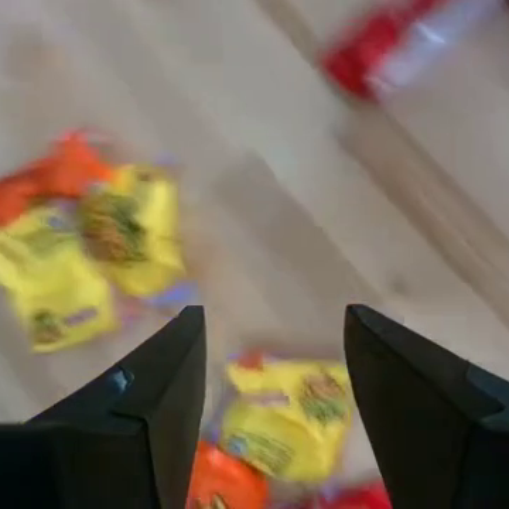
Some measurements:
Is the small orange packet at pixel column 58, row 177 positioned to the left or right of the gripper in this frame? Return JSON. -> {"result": "left"}
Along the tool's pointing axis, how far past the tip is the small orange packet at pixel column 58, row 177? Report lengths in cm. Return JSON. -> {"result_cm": 12.7}
